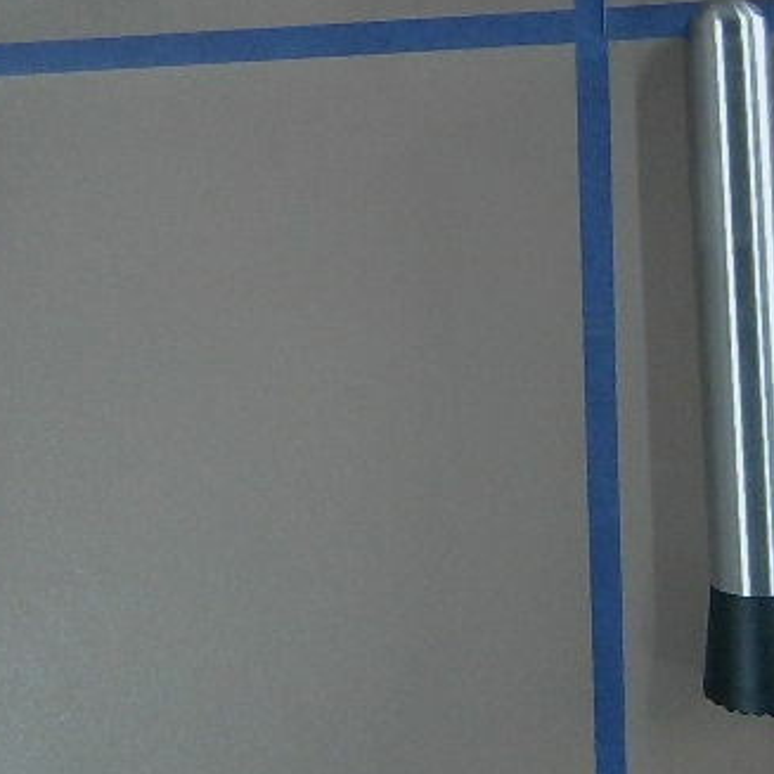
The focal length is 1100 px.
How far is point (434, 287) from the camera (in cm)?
34.6
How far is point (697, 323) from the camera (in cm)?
33.5
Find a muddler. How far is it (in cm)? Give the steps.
Pixel: (742, 349)
Opposite edges: (715, 4), (760, 715)
Size in the image = √((760 − 715)² + (715 − 4)²) = 712 px
Real size ≈ 21.1 cm
Depth = focal length × real size ÷ size in the image = 1100 × 21.1 ÷ 712 = 32.6 cm
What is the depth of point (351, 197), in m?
0.345
